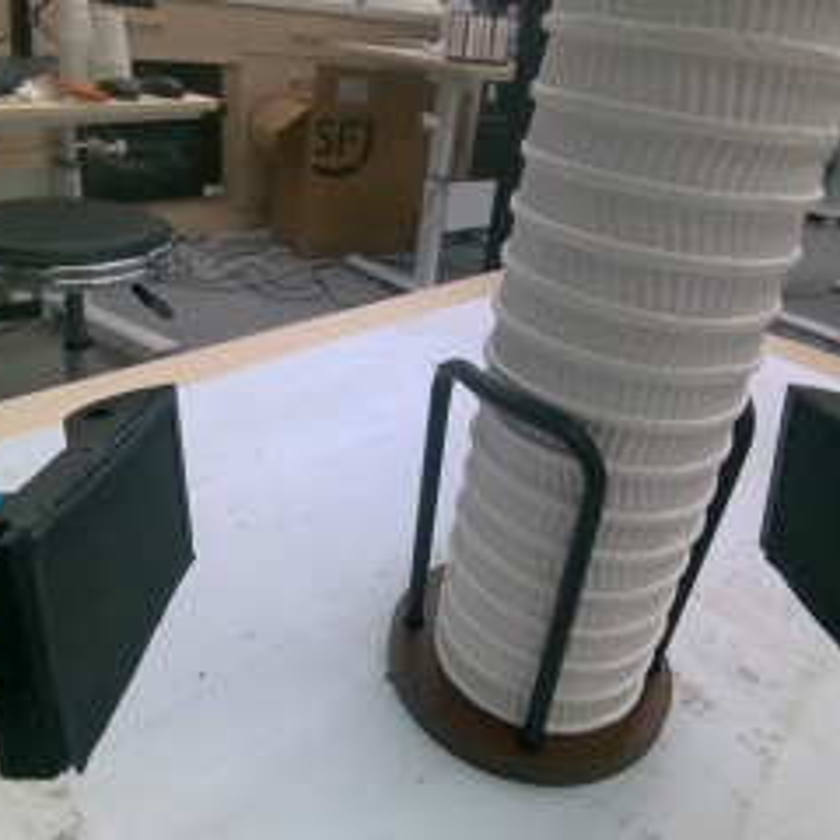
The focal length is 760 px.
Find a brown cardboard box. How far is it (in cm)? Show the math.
Pixel: (351, 145)
Endpoints: (343, 68), (343, 253)
Span in pixels = 253 - 68 = 185 px
Real span ≈ 61.8 cm
Distance = focal length × real span / span in pixels = 760 × 61.8 / 185 = 253.9 cm
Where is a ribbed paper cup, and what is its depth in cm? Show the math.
Pixel: (673, 285)
Endpoints: (508, 240), (780, 291)
Span in pixels = √((780 - 508)² + (291 - 240)²) = 277 px
Real span ≈ 7.0 cm
Distance = focal length × real span / span in pixels = 760 × 7.0 / 277 = 19.2 cm
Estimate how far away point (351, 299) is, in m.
2.437
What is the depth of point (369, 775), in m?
0.247
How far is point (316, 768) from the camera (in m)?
0.247
